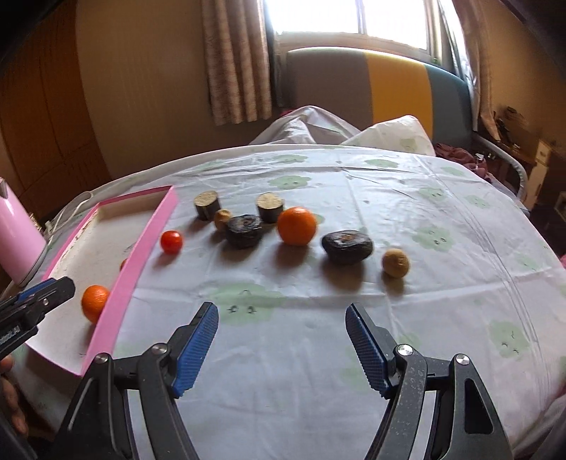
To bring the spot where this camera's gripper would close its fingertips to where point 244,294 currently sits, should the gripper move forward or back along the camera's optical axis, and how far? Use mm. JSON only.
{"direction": "forward", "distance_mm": 58}

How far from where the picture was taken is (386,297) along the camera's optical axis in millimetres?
170

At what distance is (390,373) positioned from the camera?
0.06 meters

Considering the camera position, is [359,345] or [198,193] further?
[198,193]

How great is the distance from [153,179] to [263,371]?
441 mm

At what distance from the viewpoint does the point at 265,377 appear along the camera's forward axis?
0.13 meters

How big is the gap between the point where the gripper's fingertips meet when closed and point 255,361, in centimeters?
5.1

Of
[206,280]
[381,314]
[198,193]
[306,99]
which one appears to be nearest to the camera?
[381,314]

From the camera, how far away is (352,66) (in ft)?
2.34

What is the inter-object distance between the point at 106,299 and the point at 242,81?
104.2cm

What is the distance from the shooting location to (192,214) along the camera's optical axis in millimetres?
292

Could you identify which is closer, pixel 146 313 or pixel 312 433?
pixel 312 433

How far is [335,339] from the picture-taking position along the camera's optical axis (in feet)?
0.49

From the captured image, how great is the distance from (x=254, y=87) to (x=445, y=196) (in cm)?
94.9

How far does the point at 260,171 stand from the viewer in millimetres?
365

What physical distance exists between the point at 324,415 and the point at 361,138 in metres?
0.64

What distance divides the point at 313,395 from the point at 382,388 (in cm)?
7.7

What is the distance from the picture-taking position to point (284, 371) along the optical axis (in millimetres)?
134

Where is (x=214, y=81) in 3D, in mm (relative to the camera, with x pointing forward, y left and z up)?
(801, 323, 813)

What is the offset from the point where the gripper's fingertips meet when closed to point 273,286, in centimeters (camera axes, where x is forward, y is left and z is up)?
(6.2, 0.7, 0.1)

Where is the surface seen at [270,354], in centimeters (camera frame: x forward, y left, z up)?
(14.5, 0.8, -7.8)

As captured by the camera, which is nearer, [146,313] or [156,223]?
[146,313]

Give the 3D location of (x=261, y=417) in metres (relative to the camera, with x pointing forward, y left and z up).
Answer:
(0.110, 0.013, -0.110)

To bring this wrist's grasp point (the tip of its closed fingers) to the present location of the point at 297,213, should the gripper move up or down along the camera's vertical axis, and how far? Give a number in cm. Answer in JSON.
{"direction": "up", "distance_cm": 6.9}

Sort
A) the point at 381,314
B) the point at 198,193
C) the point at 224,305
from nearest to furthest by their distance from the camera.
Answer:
the point at 381,314
the point at 224,305
the point at 198,193

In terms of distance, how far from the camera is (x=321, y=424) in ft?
0.34

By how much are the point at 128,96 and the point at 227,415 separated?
66.20 inches
